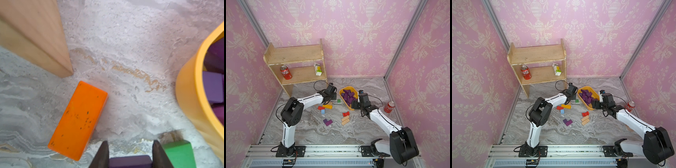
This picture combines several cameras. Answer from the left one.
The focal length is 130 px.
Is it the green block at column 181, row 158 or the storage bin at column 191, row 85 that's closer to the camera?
the storage bin
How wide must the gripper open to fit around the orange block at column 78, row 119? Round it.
0.03 metres
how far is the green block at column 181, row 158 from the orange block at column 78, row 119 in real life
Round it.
0.11 metres
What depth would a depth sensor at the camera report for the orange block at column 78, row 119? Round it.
0.12 metres
